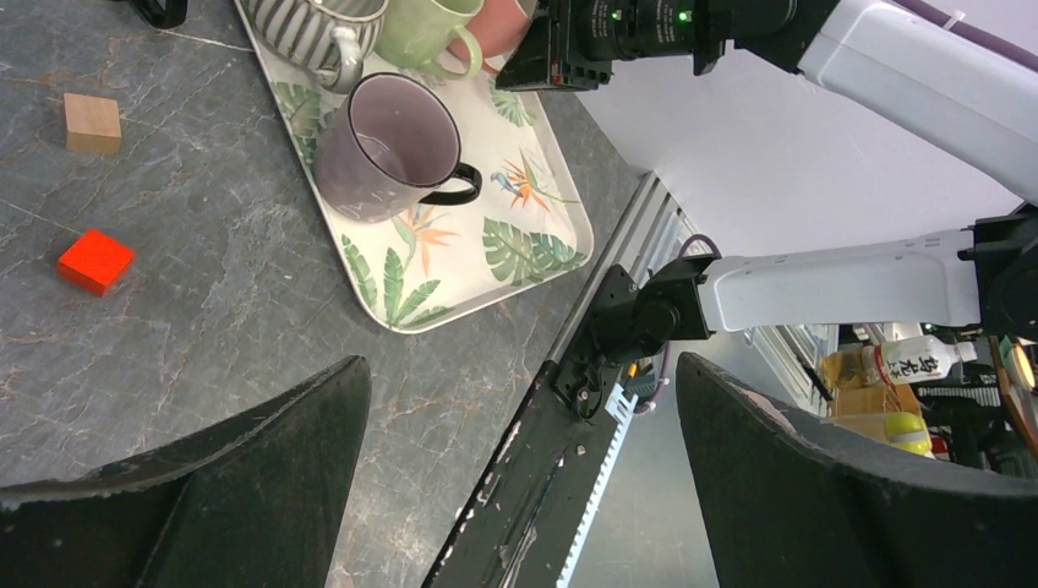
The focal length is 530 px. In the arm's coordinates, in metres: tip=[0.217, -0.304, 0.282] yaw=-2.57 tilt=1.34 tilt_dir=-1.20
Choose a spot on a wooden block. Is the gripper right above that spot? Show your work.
Wooden block: pixel (92, 123)
Going straight down, the gripper lands at: (260, 448)
Error right in the picture ~ -0.131 m
Error up in the picture ~ 0.175 m
Picture right, in the arm's axes = (cos(yaw), sin(yaw)) = (cos(-2.57), sin(-2.57)) = (-0.841, -0.541)
Picture up, in the arm's axes = (-sin(yaw), cos(yaw)) = (0.541, -0.841)
Move = error right * picture right + error up * picture up = -0.131 * (-0.841, -0.541) + 0.175 * (0.541, -0.841) = (0.205, -0.076) m
Goal = tip + move = (0.217, -0.304) + (0.205, -0.076) = (0.422, -0.380) m
Length of the move = sqrt(0.205**2 + (-0.076)**2) = 0.219 m
Lined up (within 0.02 m)? 0.219 >= 0.02, so no
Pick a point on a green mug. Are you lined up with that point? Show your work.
Green mug: pixel (402, 48)
Going straight down, the gripper lands at: (260, 448)
Error right in the picture ~ 0.049 m
Error up in the picture ~ 0.346 m
Picture right, in the arm's axes = (cos(yaw), sin(yaw)) = (cos(-2.57), sin(-2.57)) = (-0.841, -0.541)
Picture up, in the arm's axes = (-sin(yaw), cos(yaw)) = (0.541, -0.841)
Move = error right * picture right + error up * picture up = 0.049 * (-0.841, -0.541) + 0.346 * (0.541, -0.841) = (0.146, -0.317) m
Goal = tip + move = (0.217, -0.304) + (0.146, -0.317) = (0.363, -0.621) m
Length of the move = sqrt(0.146**2 + (-0.317)**2) = 0.349 m
Lined up (within 0.02 m)? 0.349 >= 0.02, so no
